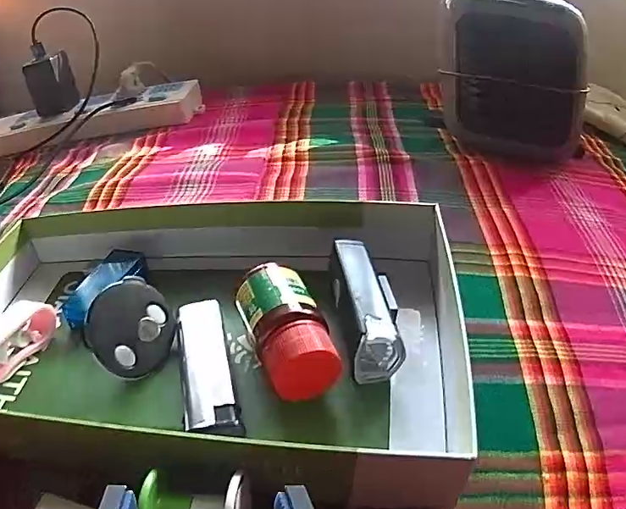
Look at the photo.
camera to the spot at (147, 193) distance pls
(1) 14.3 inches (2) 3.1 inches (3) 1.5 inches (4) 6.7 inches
(1)
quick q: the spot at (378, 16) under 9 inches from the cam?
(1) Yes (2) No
(2)
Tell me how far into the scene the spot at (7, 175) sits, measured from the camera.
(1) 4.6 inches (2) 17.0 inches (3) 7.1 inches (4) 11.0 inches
(2)
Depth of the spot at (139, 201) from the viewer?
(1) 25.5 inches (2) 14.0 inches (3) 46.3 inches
(2)
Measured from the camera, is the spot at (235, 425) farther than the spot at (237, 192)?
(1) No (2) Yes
(1)
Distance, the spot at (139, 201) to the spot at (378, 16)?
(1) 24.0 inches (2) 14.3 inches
(2)
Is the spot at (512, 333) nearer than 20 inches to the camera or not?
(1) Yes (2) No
(1)
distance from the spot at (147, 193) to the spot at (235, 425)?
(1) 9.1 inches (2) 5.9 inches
(1)
